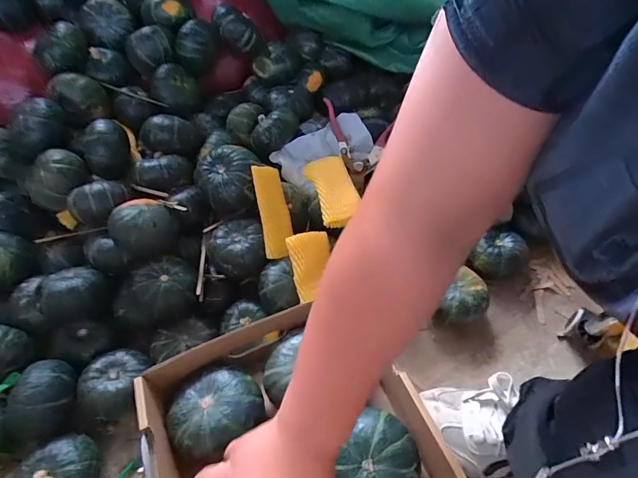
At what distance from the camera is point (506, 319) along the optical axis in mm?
615

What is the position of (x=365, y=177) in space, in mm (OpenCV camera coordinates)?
(83, -110, 678)

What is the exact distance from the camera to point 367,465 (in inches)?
13.89

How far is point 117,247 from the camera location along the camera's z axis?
55.2 cm

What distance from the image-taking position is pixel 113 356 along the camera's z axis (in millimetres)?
530

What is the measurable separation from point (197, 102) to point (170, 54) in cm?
9.6

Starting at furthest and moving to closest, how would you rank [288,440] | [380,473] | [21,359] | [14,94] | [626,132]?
[14,94] → [21,359] → [380,473] → [288,440] → [626,132]

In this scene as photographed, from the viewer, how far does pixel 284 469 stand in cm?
28.3

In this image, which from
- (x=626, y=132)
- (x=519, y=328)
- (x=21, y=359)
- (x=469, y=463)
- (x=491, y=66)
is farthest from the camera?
(x=519, y=328)

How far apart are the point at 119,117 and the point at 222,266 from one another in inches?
14.87

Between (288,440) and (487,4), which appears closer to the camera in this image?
(487,4)

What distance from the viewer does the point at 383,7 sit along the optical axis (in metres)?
0.820

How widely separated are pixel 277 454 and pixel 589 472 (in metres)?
0.198

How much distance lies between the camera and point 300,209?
24.61 inches

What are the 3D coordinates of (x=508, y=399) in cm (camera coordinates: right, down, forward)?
(21.6, 18.4, 43.4)

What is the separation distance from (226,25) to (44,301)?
589 millimetres

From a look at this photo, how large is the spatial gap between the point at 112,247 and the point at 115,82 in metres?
0.370

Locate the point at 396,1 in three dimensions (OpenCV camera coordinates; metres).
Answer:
(0.169, -0.517, 0.829)

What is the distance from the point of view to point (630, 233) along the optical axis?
17.1 centimetres

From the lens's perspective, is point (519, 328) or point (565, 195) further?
point (519, 328)

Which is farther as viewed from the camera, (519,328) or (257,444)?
(519,328)

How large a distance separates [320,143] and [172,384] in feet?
1.500

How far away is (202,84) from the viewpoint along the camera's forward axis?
79.6 centimetres
